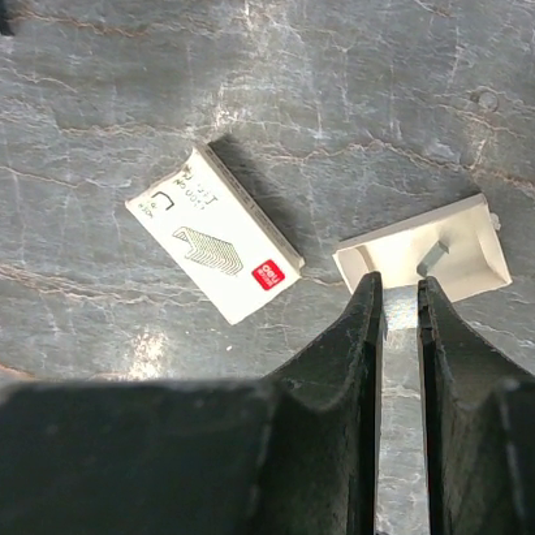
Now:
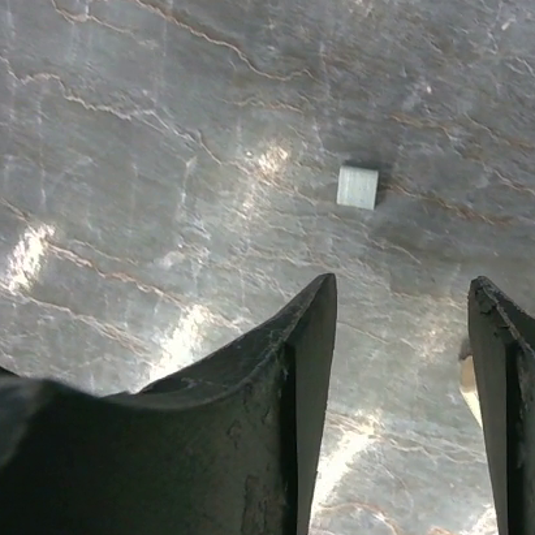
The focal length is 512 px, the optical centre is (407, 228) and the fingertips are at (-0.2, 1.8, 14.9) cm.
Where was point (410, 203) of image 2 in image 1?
[46, 28]
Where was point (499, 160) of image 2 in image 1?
out of view
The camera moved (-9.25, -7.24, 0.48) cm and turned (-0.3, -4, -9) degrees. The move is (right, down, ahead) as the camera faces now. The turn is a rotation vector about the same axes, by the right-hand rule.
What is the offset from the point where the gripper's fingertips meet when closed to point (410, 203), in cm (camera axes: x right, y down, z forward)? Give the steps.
In image 1: (46, 28)
Lens distortion: small
Corrected for the turn = (46, 28) rotated by (0.3, 4, 9) degrees = (130, -16)
Parallax in x = 130 - 410 = -280 px
Pixels from centre = 130 - 407 = -277 px
Depth = (focal length · move right - pixels from centre · move ahead) / parallax = (512 · (-9.25) - (-277) · 0.48) / (-280) = (-4736 - (-132.96)) / (-280) = -4603.04 / (-280) = 16.4 cm
Right of the camera = (x - centre x) · depth / focal length = (410 - 407) · 16.4 / 512 = 0.1 cm
Down from the camera = (y - centre y) · depth / focal length = (203 - 228) · 16.4 / 512 = -0.8 cm
From the fingertips = (right, down, depth) - fingertips = (0.1, -0.8, 16.4) - (-0.2, 1.8, 14.9) = (0.3, -2.6, 1.5) cm
Would the fingertips close on that exact spot? no
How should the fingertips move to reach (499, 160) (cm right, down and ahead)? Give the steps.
In image 1: out of view, so can't triangulate
Estimated depth ≈ 15.4 cm
Right of the camera = (x - centre x) · depth / focal length = (499 - 407) · 15.4 / 512 = 2.8 cm
Down from the camera = (y - centre y) · depth / focal length = (160 - 228) · 15.4 / 512 = -2.0 cm
From the fingertips = (right, down, depth) - fingertips = (2.8, -2.0, 15.4) - (-0.2, 1.8, 14.9) = (3.0, -3.8, 0.5) cm
Would the fingertips close on that exact spot? no
